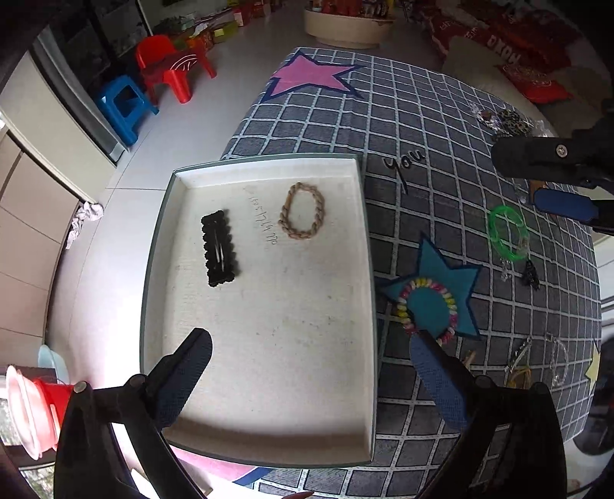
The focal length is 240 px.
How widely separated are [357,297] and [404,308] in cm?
4.9

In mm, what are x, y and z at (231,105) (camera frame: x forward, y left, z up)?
(1120, 462, 926)

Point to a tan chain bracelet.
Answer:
(303, 211)

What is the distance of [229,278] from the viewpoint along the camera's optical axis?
0.217m

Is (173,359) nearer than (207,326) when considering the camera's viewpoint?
Yes

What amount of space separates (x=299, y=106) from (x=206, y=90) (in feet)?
4.840

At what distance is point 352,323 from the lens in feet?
0.676

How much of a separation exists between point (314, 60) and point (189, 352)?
0.543 meters

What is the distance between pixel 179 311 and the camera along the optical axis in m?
0.214

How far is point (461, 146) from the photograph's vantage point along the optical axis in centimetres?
28.0

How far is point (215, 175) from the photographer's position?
245mm

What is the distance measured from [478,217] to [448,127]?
173mm

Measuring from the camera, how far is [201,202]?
0.251 meters

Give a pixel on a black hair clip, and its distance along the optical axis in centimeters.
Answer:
(221, 248), 22.5 centimeters

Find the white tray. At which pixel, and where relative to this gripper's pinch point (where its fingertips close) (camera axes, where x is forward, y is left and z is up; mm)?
(269, 384), offset (60, 36, -75)

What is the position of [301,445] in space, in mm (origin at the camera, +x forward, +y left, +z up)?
(170, 8, -168)

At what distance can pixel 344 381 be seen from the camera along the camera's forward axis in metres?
0.191

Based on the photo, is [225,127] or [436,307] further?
[225,127]

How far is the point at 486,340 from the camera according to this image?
19.7cm

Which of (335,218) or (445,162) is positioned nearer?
(335,218)
